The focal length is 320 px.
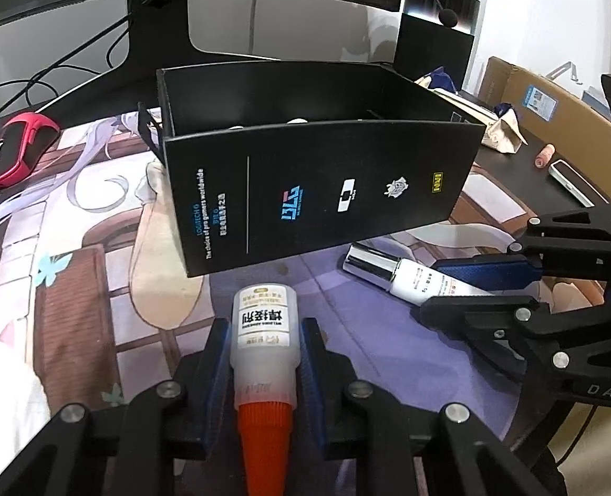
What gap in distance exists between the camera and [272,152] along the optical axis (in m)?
0.118

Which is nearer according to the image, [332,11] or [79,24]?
[79,24]

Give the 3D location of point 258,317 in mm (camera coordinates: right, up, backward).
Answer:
(-17, -26, -115)

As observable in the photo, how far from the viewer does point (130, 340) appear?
0.389ft

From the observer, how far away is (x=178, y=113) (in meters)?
0.193

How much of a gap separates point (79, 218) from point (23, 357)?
0.327 ft

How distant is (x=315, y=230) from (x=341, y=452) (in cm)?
10.8

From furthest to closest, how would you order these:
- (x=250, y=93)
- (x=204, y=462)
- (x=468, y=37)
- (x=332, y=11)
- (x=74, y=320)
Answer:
(x=332, y=11) > (x=468, y=37) > (x=250, y=93) > (x=74, y=320) > (x=204, y=462)

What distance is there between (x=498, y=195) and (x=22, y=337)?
0.353 meters

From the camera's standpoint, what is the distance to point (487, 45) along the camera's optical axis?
505mm

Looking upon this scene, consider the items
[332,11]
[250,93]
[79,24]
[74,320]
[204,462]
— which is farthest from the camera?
[332,11]

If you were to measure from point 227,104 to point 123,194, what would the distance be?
3.72 inches

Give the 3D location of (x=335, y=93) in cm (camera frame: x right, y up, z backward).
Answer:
(2.6, 12.1, -23.3)

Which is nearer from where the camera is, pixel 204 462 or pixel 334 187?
pixel 204 462

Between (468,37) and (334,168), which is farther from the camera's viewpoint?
(468,37)

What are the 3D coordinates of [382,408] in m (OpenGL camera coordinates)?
(0.020, -0.040, -0.073)

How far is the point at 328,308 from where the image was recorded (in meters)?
0.147

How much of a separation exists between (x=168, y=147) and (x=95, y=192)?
0.428ft

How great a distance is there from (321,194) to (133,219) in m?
0.112

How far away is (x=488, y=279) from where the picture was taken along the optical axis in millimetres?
147

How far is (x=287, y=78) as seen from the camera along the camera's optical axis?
0.209 m

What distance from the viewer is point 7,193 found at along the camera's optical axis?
0.174 m

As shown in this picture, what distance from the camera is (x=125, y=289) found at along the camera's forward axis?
0.136 meters
